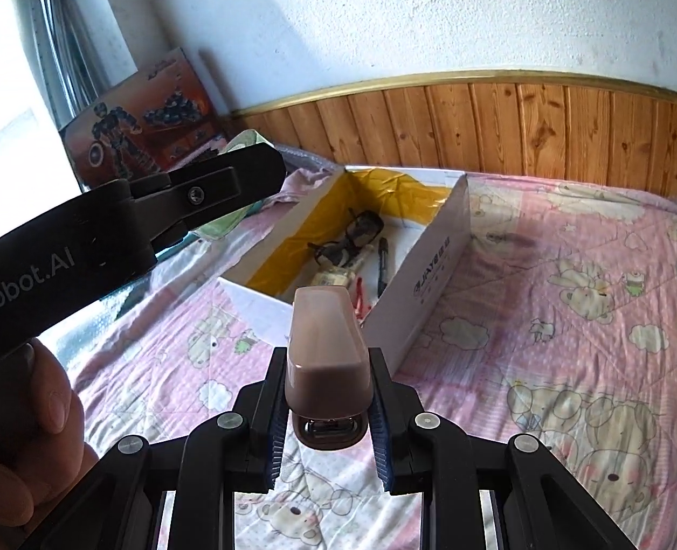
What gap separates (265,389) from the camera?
3.62 inches

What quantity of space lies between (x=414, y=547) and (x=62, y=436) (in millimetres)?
285

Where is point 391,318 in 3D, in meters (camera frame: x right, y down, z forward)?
(0.053, 0.043, 0.327)

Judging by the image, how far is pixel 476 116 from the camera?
55.0 cm

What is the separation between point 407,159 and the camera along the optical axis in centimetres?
70.2

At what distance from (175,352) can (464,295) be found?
0.47 meters

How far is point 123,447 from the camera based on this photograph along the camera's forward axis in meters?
0.06

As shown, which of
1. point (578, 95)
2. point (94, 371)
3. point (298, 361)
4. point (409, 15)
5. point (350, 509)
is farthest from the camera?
point (94, 371)

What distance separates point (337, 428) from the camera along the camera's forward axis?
0.09m

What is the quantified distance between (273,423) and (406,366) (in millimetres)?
321

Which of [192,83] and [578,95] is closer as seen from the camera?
[578,95]

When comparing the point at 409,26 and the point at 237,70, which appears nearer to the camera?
the point at 409,26

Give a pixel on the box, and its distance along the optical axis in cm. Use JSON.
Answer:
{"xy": [436, 276], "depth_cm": 40.3}

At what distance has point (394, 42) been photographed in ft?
1.73

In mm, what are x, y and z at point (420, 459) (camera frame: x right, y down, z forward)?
(20, 45, 71)

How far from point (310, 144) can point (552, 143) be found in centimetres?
57.8

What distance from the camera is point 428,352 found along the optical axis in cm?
38.2

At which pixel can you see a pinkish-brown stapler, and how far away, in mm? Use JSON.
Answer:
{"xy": [326, 351], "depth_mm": 90}

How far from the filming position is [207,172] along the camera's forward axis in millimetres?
91
